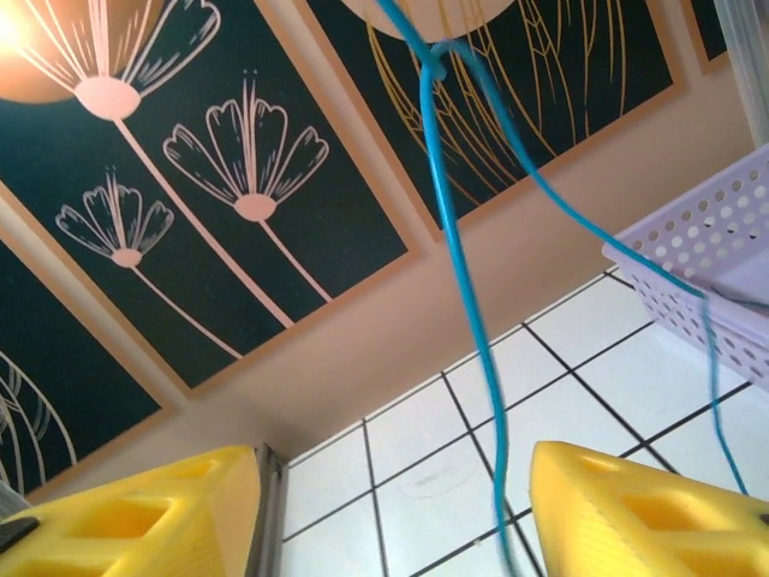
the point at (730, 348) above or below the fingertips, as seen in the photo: above
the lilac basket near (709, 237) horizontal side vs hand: right
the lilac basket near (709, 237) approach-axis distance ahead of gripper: 11.5 in
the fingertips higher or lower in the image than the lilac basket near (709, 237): lower
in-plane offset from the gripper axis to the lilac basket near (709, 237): right 10.2 in and down 2.2 in
